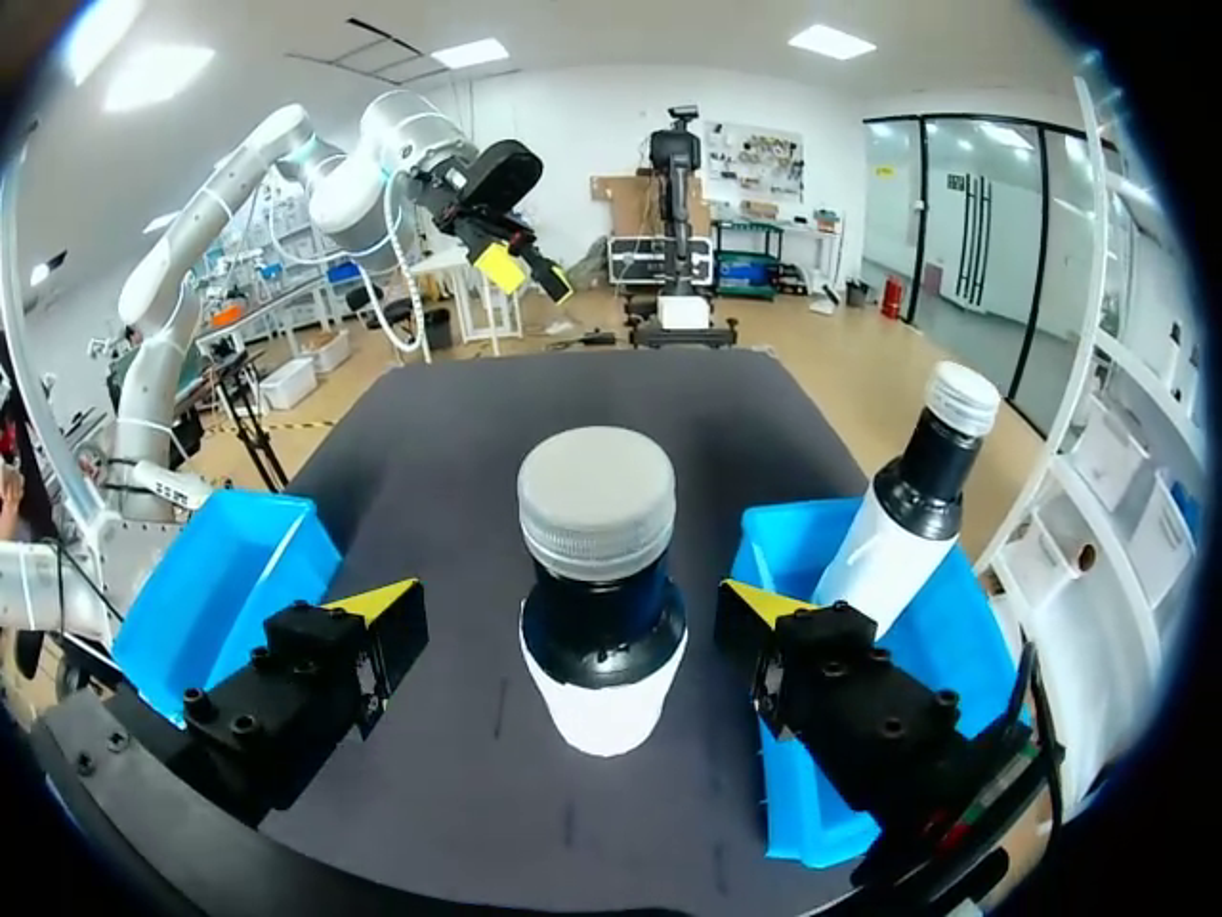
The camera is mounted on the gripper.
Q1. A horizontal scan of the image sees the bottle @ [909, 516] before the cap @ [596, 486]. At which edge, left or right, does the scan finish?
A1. Left

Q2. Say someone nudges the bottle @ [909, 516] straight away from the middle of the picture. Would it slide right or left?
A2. Right

